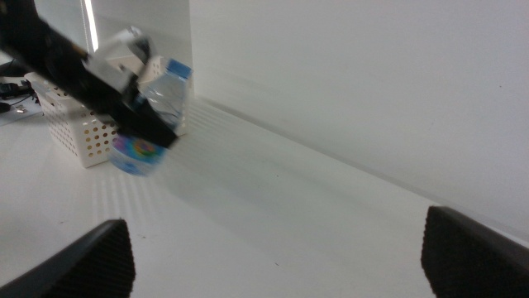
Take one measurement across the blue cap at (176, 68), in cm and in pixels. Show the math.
Physical span ~ 3.0 cm
Opposite edges: (168, 64), (190, 74)
Apparent span = sqrt((190 - 168)**2 + (74 - 64)**2) = 24 px
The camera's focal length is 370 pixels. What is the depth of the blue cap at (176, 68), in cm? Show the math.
Distance from the camera = focal length * physical span / apparent span = 370 * 3.0 / 24 = 46.2 cm
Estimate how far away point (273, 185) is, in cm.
67.5
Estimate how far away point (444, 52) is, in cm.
60.3
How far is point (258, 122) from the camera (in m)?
0.95
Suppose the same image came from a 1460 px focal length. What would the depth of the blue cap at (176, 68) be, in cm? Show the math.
Distance from the camera = focal length * physical span / apparent span = 1460 * 3.0 / 24 = 182.5 cm
